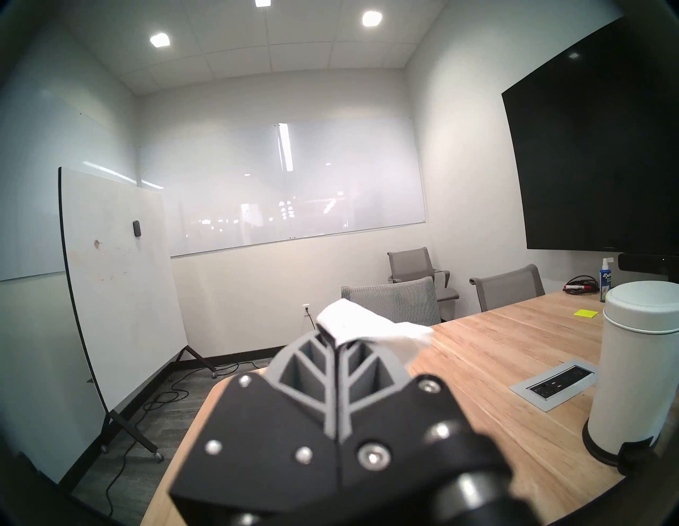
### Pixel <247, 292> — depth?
264 cm.

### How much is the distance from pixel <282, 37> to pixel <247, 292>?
247 cm.

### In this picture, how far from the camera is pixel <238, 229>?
260 cm.

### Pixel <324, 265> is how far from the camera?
273 cm.

